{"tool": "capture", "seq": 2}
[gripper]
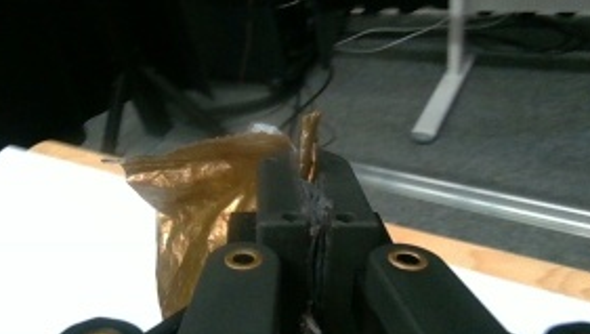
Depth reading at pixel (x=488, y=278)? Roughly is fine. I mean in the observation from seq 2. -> 36 cm.
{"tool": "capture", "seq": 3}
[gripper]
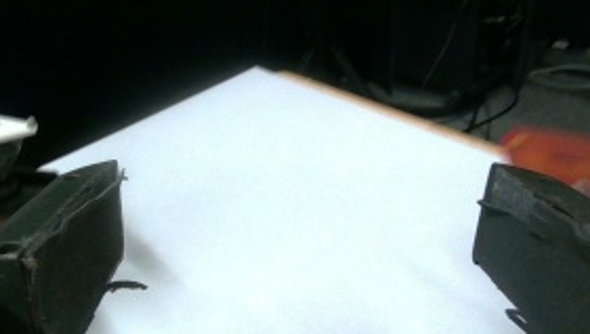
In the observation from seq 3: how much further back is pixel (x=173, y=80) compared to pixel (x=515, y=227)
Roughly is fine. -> 129 cm.
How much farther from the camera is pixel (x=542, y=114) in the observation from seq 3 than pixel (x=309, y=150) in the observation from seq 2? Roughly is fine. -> 162 cm.
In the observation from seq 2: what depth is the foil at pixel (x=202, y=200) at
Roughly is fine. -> 14 cm.
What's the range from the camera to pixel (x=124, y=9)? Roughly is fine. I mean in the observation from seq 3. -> 118 cm.
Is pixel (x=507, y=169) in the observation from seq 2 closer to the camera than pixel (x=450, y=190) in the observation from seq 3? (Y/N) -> N.
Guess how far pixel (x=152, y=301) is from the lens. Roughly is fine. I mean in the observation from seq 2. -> 39 cm.
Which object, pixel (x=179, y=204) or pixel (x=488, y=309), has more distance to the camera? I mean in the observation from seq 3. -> Pixel (x=179, y=204).
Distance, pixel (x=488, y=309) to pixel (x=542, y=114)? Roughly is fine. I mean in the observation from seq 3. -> 160 cm.
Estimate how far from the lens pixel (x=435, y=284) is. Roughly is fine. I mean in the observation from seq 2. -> 7 cm.
